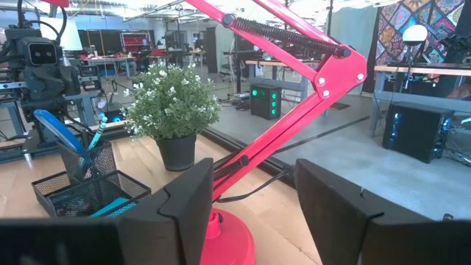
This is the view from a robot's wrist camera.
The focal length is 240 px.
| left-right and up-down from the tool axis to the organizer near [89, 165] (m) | 0.253 left, 0.137 down |
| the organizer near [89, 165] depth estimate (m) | 0.402 |
